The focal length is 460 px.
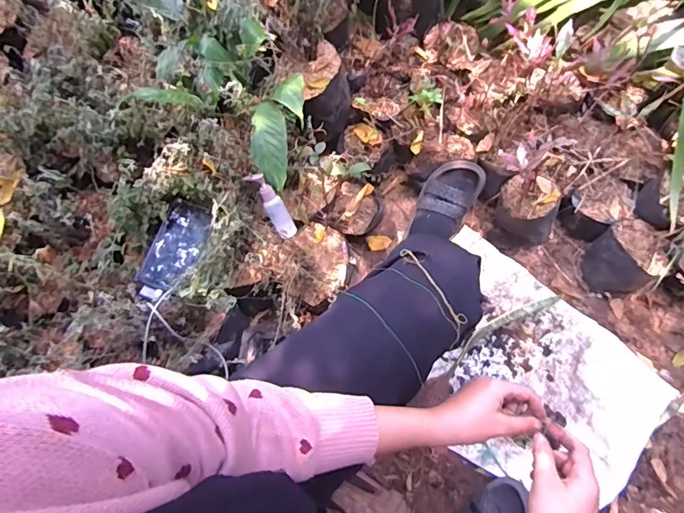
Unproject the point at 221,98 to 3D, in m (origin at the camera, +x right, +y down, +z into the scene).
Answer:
(-0.205, -0.271, 0.800)

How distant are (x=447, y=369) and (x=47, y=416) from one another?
2.494 ft

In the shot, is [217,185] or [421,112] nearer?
[217,185]

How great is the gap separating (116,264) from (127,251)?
0.095 feet

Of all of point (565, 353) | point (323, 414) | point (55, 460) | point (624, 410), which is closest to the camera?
point (55, 460)

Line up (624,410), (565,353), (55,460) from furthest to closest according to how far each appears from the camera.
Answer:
(565,353) > (624,410) > (55,460)

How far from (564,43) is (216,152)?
0.638m

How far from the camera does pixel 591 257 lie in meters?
0.890

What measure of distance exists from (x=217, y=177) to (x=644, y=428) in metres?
0.820

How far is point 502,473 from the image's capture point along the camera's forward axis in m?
0.786

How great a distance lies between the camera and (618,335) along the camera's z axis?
0.873 m

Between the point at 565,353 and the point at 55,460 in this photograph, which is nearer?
the point at 55,460

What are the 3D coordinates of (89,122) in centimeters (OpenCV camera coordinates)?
(-42.7, -22.8, 80.4)

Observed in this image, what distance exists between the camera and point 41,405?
22.2 cm

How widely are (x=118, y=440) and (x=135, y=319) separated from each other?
1.479 feet

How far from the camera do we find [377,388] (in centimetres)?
47.6

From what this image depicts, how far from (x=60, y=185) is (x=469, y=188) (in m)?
0.767

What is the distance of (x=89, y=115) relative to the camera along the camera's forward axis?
2.627 feet

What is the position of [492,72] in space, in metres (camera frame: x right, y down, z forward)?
(0.316, -0.385, 0.962)

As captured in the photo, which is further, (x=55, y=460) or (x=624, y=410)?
(x=624, y=410)

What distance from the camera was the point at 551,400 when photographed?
852 millimetres

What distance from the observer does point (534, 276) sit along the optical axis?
922 millimetres

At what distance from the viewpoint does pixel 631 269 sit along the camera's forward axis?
2.708 ft
